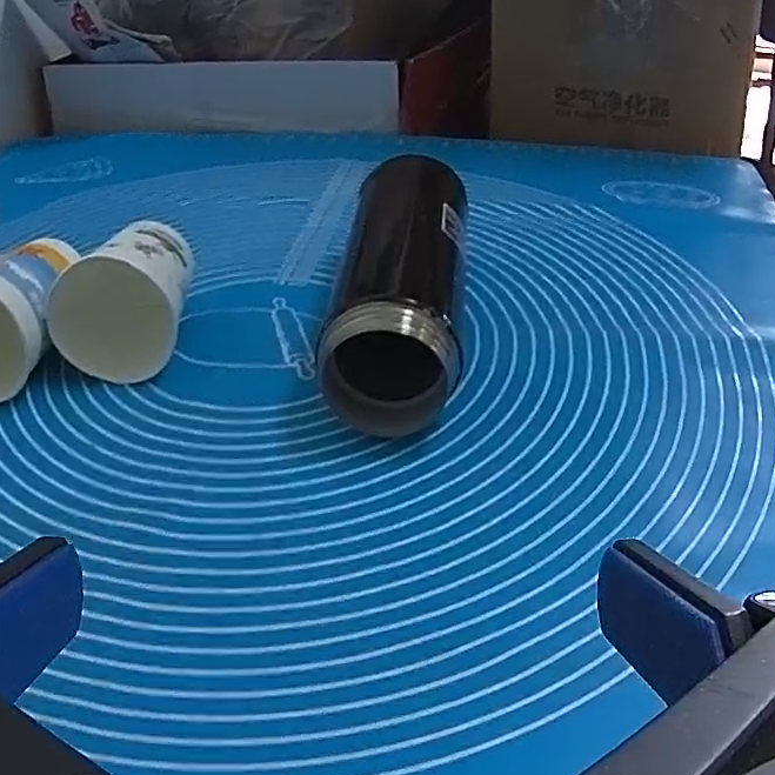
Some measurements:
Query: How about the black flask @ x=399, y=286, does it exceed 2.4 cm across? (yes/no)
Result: Yes
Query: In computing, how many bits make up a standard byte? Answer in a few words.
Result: Eight bits
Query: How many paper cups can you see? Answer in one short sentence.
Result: There are two paper cups.
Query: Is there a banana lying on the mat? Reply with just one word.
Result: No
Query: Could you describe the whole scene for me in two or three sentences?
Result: A dark, shiny bottle without a lid lies on a blue mat printed with white rings, with pale cups lying on their sides to its left. Cardboard boxes stand behind the mat, one of them with Chinese writing on it. The two jaws of a gripper reach in from the lower corners.
